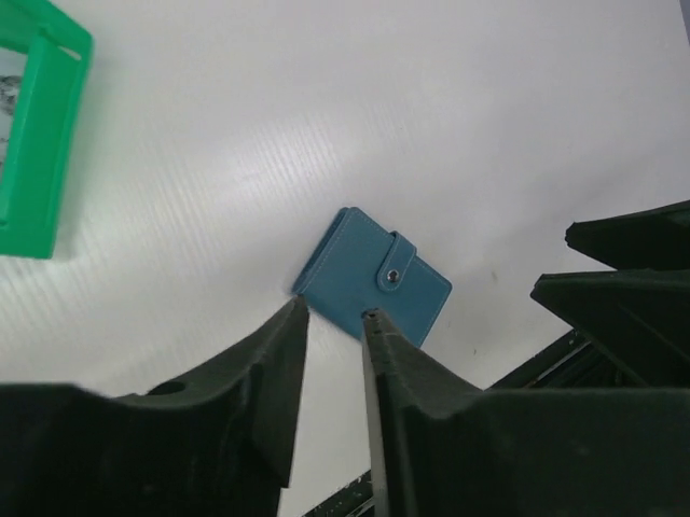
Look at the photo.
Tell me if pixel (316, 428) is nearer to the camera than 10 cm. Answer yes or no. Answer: No.
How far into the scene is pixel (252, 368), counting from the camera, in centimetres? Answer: 8.9 cm.
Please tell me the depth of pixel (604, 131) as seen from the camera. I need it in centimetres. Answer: 43.1 cm.
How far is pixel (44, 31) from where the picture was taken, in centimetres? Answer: 19.4 cm.
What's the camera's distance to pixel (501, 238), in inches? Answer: 14.7 in.
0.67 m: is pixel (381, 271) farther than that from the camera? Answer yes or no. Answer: No.
